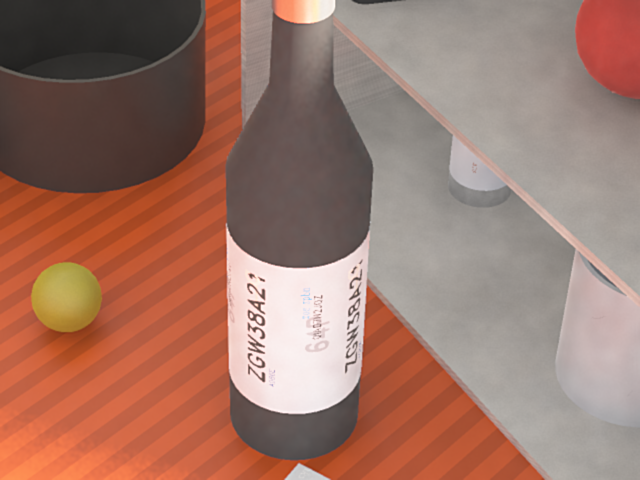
Q1. Please tell me the depth of point [527, 335] as seen from the camera.
A1. About 97.2 centimetres

Q2. What's the distance to the bottle at [297, 249] from the camera position?
A2. About 79.2 centimetres

Q3. I want to know how far the ball at [66, 297] is from the camera.
A3. About 94.4 centimetres

Q4. How far is point [391, 202] beyond point [621, 88] as seen from the camera?
A4. About 21.6 centimetres

Q5. Distance of point [114, 106] from the lens?
A5. About 102.7 centimetres

Q6. Camera-to-point [631, 61] range?
A6. About 83.1 centimetres

